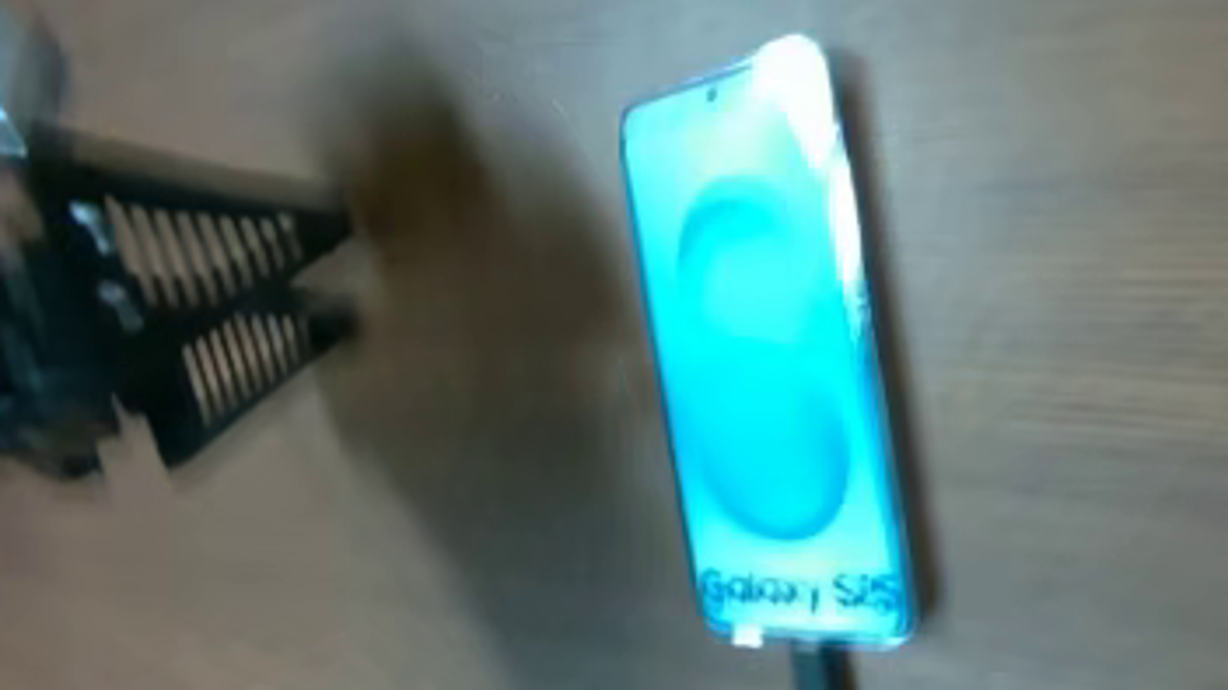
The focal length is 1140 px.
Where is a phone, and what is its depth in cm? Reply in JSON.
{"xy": [736, 159], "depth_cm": 29.2}
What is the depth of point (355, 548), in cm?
41.7
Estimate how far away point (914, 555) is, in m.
0.29
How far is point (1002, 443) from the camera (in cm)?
27.1
